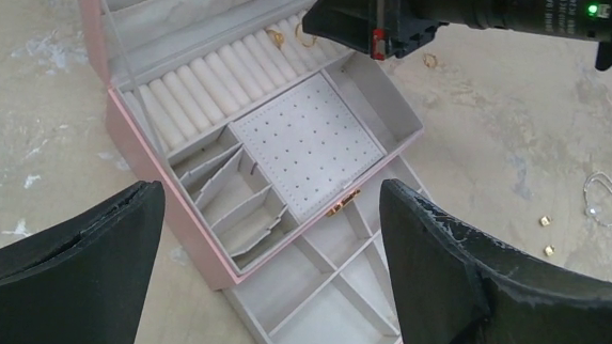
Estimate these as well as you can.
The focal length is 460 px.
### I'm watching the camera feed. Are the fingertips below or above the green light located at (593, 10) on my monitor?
Below.

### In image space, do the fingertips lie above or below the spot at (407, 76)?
Below.

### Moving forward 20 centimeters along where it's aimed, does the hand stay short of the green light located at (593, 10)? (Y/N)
N.

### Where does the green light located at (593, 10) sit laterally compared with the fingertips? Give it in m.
0.145 meters to the right.

